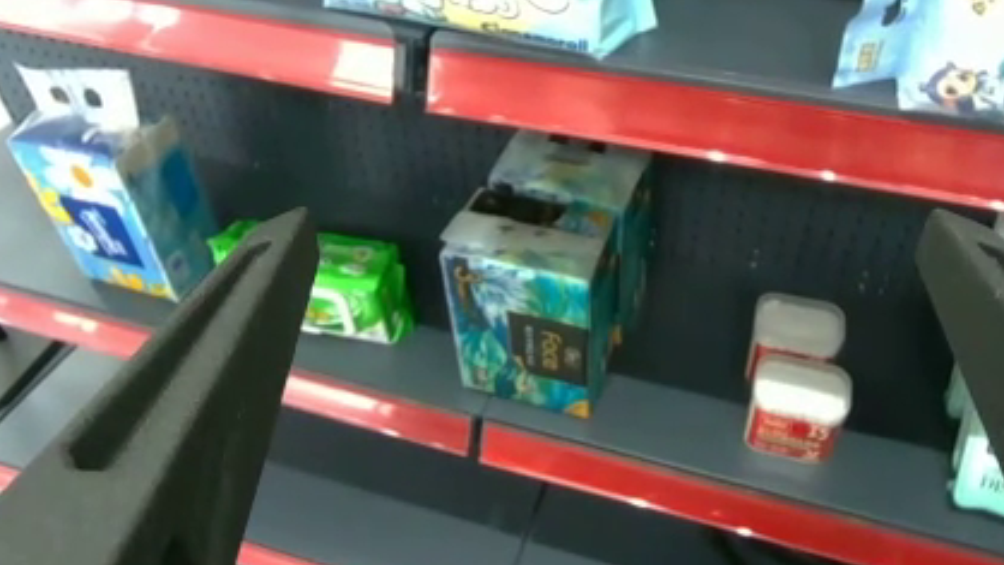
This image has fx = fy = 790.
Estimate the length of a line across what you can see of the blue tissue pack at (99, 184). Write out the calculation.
Actual span: about 15.4 cm
Edges: (49, 214), (178, 139)
Span in pixels = sqrt((178 - 49)^2 + (214 - 139)^2) = 149 px
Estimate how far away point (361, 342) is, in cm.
81.3
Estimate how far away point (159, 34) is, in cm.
54.0
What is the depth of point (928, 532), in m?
0.683
